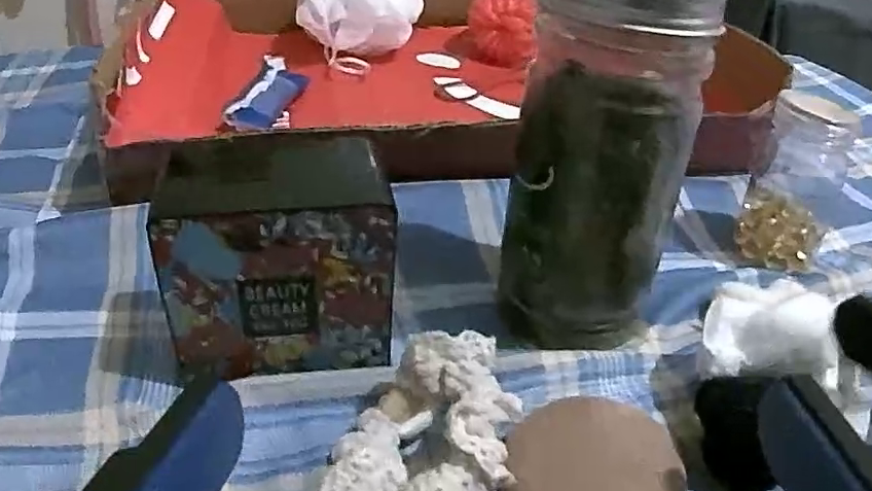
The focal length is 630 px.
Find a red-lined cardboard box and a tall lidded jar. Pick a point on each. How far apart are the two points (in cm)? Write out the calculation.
Red-lined cardboard box: at (395, 104), depth ≈ 36.5 cm
Tall lidded jar: at (607, 155), depth ≈ 18.1 cm
Difference in the image plane ≈ 10.2 cm
Depth difference = 36.5 − 18.1 = 18.4 cm
Distance = √(difference in the image plane² + depth difference²) = √(10.2² + 18.4²) = 21.0 cm
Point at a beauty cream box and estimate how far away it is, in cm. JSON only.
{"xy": [271, 269], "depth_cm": 16.2}
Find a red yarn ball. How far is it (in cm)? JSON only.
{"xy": [501, 16], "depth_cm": 44.4}
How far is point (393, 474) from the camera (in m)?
0.136
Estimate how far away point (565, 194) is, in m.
0.189
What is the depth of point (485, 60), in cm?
45.8
